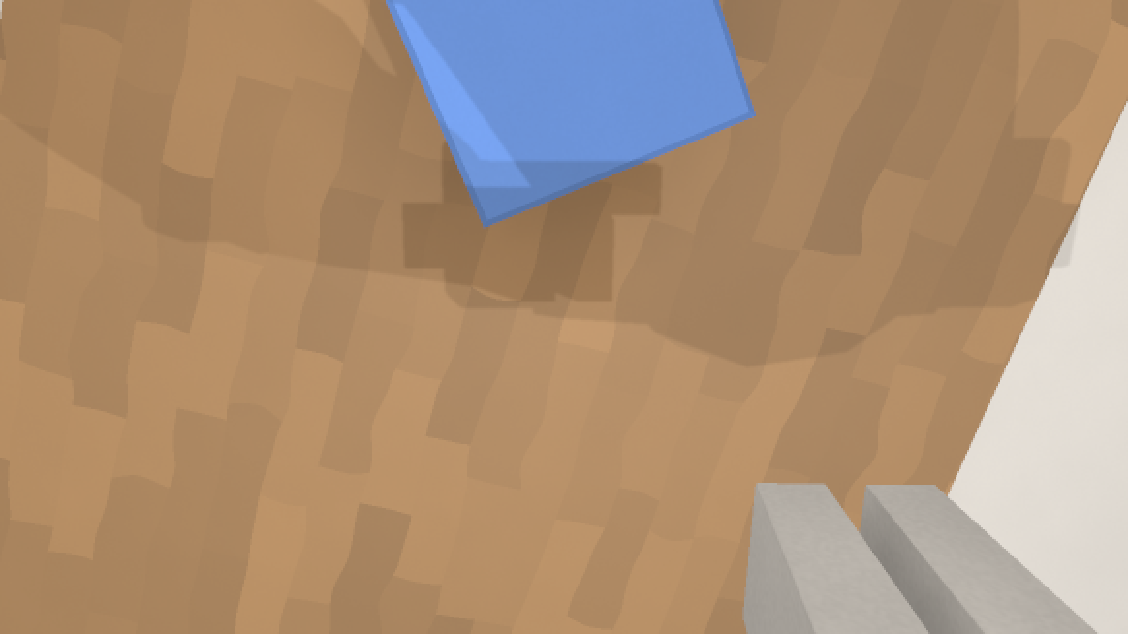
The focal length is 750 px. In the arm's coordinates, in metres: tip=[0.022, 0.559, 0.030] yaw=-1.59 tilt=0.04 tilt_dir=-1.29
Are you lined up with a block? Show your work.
Block: at (551, 4)
Where the gripper would land: (672, 319)
Offset right in the picture: about -0.037 m
Offset up in the picture: about 0.074 m
Picture right, in the arm's axes = (cos(yaw), sin(yaw)) = (cos(-1.59), sin(-1.59)) = (-0.019, -1.000)
Picture up, in the arm's axes = (-sin(yaw), cos(yaw)) = (1.000, -0.019)
Move = offset right * picture right + offset up * picture up = -0.037 * (-0.019, -1.000) + 0.074 * (1.000, -0.019) = (0.075, 0.036) m
New position = tip + move = (0.022, 0.559) + (0.075, 0.036) = (0.097, 0.595) m
Distance to move = sqrt(0.075^2 + 0.036^2) = 0.083 m
Lined up (within 0.02 m)? 0.083 >= 0.02, so no
